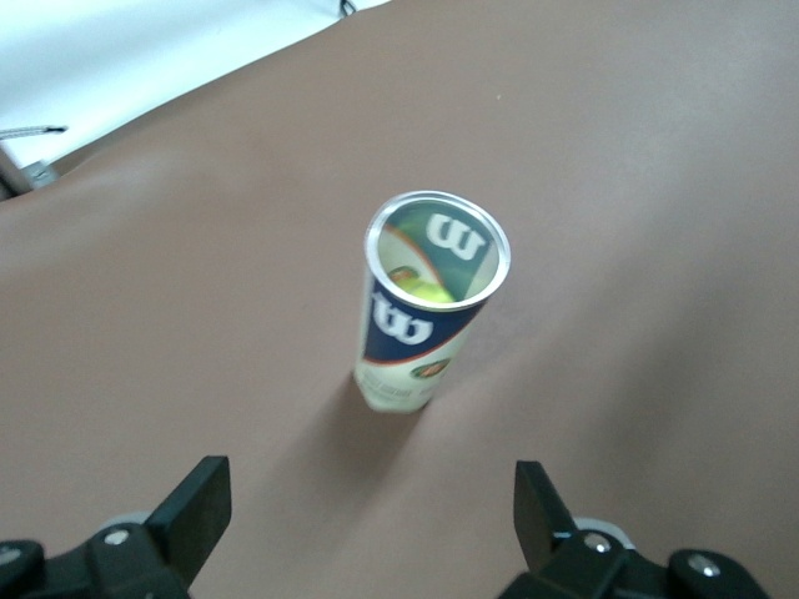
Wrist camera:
Operator: Relative to the claw's center line in the wrist camera, how far up or down is the can at [437, 250]?
Robot: Up by 3.3 in
Operator: Is the can at [437, 250] leftward or rightward of the gripper?
Robot: Right
Operator: After a 10 in push forward along its pointing axis, is the end effector still shy of the can at [437, 250]? Return a boolean.
Robot: False
